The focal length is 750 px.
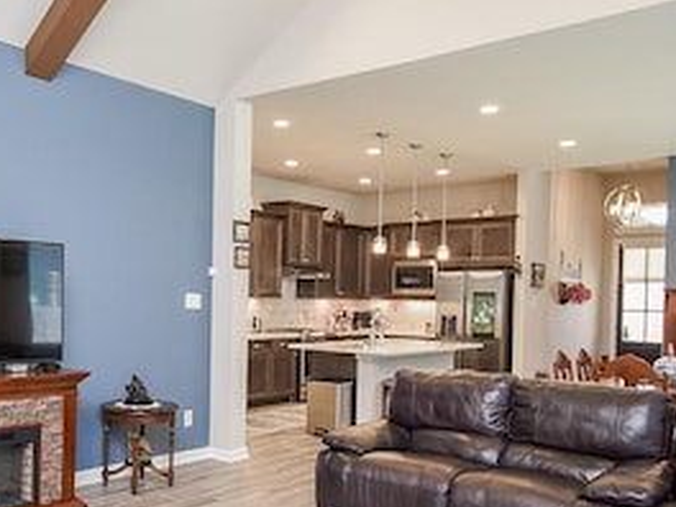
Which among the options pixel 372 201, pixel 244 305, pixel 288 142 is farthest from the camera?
pixel 372 201

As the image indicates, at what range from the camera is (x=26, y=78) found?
4.82m

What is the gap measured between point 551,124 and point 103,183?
13.8 feet

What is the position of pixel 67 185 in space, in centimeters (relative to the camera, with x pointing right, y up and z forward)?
(-188, 47, 505)

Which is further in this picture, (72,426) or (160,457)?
(160,457)

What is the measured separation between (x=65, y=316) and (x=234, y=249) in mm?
1664

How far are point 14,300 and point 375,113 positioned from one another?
3.72 m

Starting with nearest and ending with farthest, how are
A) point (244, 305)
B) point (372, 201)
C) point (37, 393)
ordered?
point (37, 393) → point (244, 305) → point (372, 201)

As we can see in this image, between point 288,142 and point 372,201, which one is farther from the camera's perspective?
point 372,201

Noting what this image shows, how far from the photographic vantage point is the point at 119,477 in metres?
5.27

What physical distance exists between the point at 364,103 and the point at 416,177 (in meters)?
4.35

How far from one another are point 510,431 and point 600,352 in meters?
8.95

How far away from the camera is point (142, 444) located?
5063 mm

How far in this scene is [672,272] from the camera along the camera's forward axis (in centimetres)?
900

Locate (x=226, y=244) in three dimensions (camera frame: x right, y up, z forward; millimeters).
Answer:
(-946, 63, 6215)

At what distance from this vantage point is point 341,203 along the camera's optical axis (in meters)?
12.1

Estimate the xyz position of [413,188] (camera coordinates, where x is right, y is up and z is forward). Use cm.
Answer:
(102, 91, 1161)

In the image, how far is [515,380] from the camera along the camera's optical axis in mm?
4473

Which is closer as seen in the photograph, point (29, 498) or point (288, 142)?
point (29, 498)

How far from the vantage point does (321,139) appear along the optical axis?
8143 mm

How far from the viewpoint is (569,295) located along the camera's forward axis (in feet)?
35.6

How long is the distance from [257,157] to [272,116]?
232cm

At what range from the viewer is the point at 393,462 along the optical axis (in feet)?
13.4
